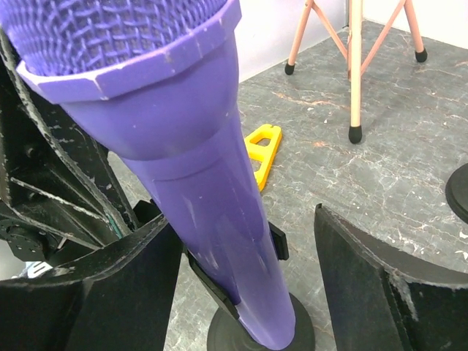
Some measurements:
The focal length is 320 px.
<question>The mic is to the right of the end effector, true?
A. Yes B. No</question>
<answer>B</answer>
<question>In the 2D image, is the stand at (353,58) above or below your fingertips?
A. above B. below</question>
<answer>A</answer>
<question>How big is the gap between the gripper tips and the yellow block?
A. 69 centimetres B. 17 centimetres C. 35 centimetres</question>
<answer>C</answer>
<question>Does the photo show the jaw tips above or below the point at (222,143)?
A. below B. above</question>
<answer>A</answer>
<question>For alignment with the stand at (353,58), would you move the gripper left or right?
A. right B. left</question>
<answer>A</answer>
